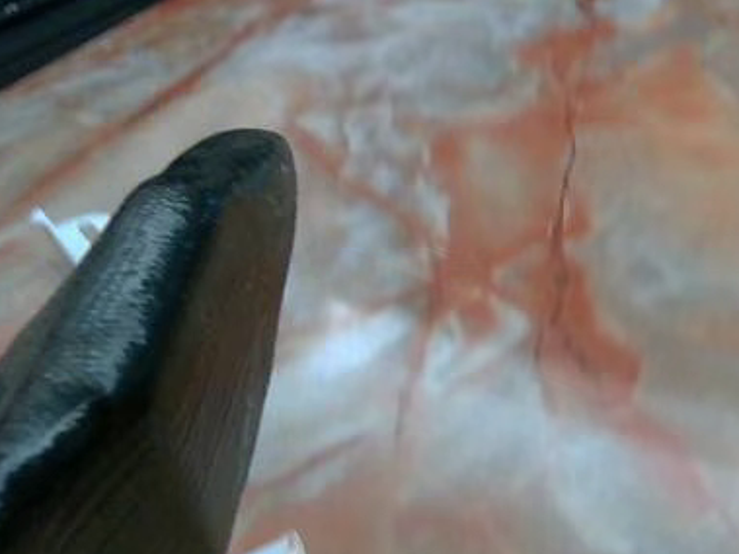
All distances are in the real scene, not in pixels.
line length the spot at pixel x=351, y=182 to the spot at pixel x=461, y=47 ... 138 millimeters.
the spot at pixel x=449, y=326 depth (from camera) ... 259 millimeters.
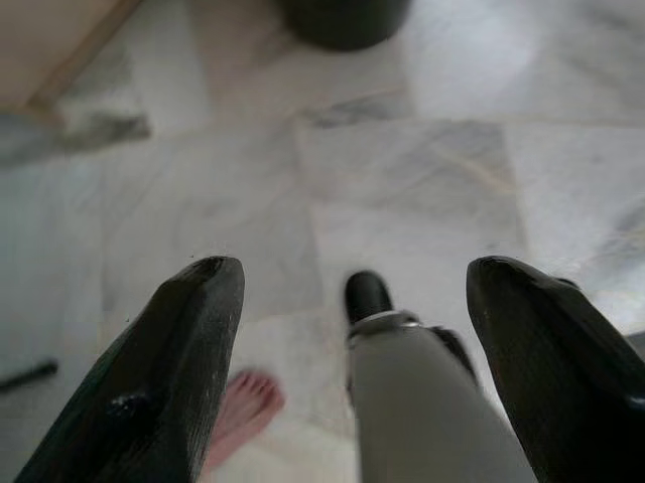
line length the spot at pixel x=231, y=426 to the spot at pixel x=397, y=128 ... 536 millimeters.
the spot at pixel x=231, y=426 depth (from camera) ... 626 millimeters.
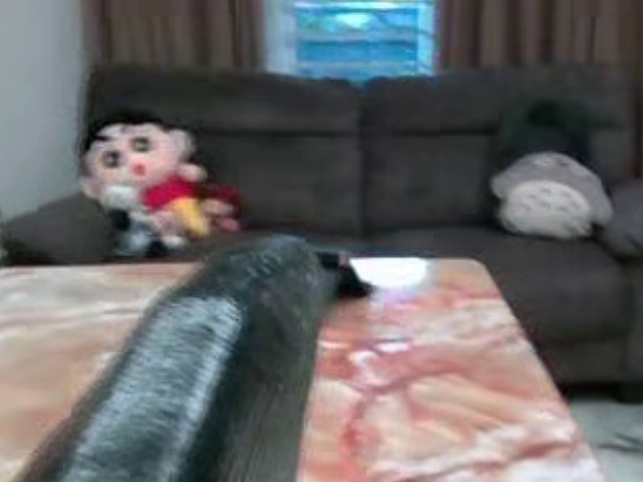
line length the spot at pixel x=401, y=281 to the spot at pixel x=461, y=367 ... 255 millimeters.
the spot at pixel x=526, y=443 depth (from camera) ... 505 millimeters.
